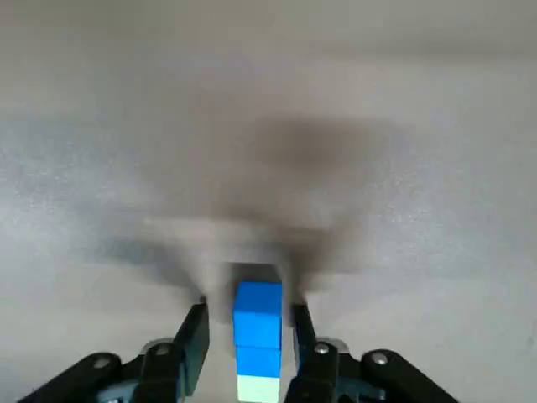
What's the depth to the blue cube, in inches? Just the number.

5.0

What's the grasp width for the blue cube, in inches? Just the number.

0.7

